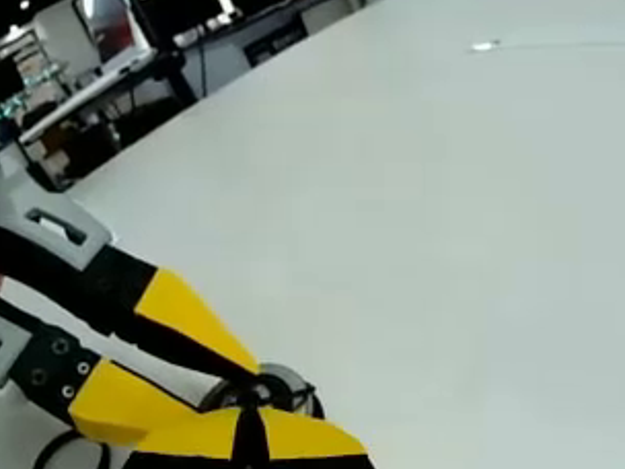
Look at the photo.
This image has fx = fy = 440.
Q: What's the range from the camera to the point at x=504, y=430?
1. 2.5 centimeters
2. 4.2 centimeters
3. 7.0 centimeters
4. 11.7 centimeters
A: 4.
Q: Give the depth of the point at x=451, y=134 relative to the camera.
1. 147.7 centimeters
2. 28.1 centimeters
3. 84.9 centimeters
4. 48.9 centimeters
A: 2.
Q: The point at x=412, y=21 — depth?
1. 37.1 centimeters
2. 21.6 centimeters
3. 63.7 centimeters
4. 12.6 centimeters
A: 3.
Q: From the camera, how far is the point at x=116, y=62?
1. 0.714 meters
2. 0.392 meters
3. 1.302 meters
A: 1.
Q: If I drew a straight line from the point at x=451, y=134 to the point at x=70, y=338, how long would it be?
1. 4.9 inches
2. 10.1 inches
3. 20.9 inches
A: 2.
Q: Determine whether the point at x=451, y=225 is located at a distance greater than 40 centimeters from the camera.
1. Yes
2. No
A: 2.
